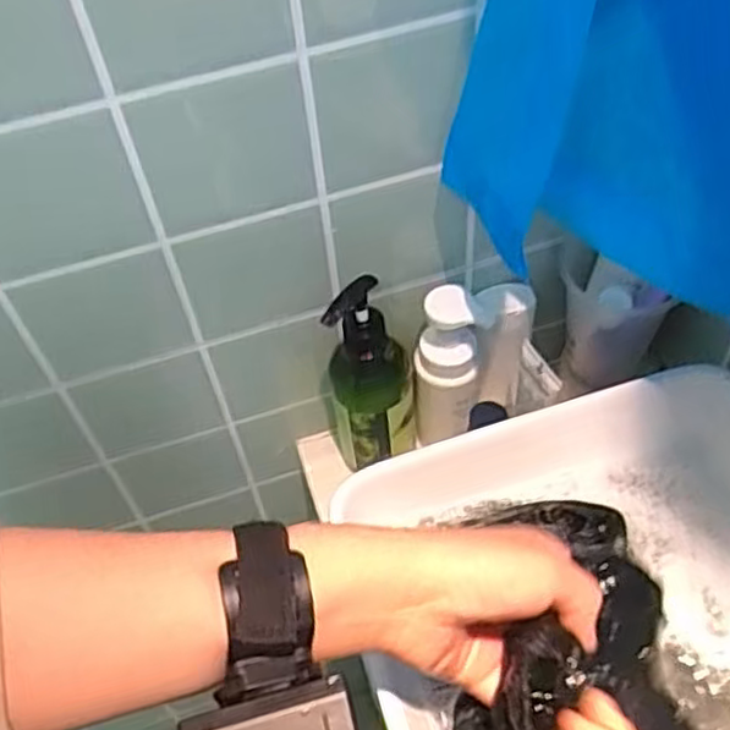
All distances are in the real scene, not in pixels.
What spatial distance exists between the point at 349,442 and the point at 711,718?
0.304 m

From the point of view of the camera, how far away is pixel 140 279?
0.515 meters

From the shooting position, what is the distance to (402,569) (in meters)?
0.351

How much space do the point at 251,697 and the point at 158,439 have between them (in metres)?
0.337

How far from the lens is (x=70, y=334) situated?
536mm

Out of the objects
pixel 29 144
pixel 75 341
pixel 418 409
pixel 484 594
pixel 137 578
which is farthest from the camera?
pixel 418 409

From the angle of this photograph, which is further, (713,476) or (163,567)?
(713,476)

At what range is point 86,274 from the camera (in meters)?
0.499

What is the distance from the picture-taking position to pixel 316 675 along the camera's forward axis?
13.34 inches

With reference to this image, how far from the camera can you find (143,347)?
565 millimetres

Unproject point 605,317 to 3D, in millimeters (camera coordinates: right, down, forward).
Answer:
(170, -34, 593)

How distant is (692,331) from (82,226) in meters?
0.406

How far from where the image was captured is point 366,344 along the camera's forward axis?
1.851 ft

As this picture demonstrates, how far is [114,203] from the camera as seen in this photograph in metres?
0.466

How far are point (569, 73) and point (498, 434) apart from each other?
226 mm

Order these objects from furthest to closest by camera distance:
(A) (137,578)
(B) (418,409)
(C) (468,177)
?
(B) (418,409) > (C) (468,177) > (A) (137,578)

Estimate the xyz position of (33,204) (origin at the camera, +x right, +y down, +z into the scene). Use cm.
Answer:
(-17.8, -8.6, 45.3)

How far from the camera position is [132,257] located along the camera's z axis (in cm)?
49.8

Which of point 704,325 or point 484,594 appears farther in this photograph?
point 704,325

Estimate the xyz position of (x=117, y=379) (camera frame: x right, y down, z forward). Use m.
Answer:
(-0.170, 0.010, 0.580)

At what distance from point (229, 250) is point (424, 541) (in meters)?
0.265

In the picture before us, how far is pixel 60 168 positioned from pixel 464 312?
10.43 inches
